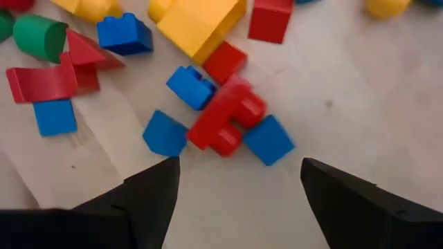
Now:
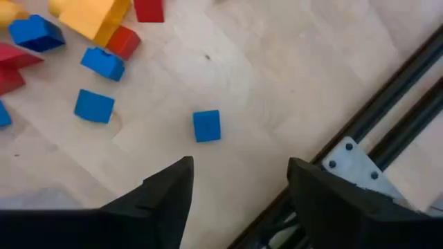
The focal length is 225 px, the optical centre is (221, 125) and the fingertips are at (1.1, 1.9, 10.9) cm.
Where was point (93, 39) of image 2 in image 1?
[191, 57]
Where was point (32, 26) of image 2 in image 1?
[123, 28]
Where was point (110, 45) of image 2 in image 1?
[206, 64]
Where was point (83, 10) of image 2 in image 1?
[187, 17]
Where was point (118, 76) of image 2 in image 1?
[204, 105]
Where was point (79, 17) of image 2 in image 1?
[181, 29]
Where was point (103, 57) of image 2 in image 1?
[195, 82]
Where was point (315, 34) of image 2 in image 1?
out of view
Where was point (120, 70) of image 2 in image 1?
[209, 99]
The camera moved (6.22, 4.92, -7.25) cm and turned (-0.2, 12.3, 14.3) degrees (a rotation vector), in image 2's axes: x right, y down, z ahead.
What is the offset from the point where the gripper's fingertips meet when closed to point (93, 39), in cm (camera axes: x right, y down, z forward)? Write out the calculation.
Match in image 1: (191, 57)
Lens distortion: small
Without the rotation = (191, 57) rotated by (0.2, -12.3, -14.3) degrees = (123, 68)
Parallax in x = 123 - 93 = 30 px
Pixels from centre = 123 - 221 = -98 px
Depth = (focal length · move right - pixels from centre · move ahead) / parallax = (225 · 6.22 - (-98) · (-7.25)) / 30 = (1399.5 - 710.5) / 30 = 689 / 30 = 23.0 cm
Right of the camera ≈ -13.3 cm
Down from the camera ≈ -8.9 cm
Offset = (right, down, depth) - fingertips = (-13.3, -8.9, 23.0) - (1.1, 1.9, 10.9) = (-14.4, -10.8, 12.1) cm
Between the fingers? no
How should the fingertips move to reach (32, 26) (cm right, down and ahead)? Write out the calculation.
Match in image 1: (123, 28)
Lens distortion: small
Without the rotation = (123, 28) rotated by (0.2, -12.3, -14.3) degrees = (33, 51)
Parallax in y = 51 - 26 = 25 px
Pixels from centre = 51 - 125 = -74 px
Depth = (focal length · move down - pixels from centre · move ahead) / parallax = (225 · 4.92 - (-74) · (-7.25)) / 25 = (1107 - 536.5) / 25 = 570.5 / 25 = 22.8 cm
Right of the camera ≈ -19.4 cm
Down from the camera ≈ -10.2 cm
Offset = (right, down, depth) - fingertips = (-19.4, -10.2, 22.8) - (1.1, 1.9, 10.9) = (-20.5, -12.1, 11.9) cm
Between the fingers? no
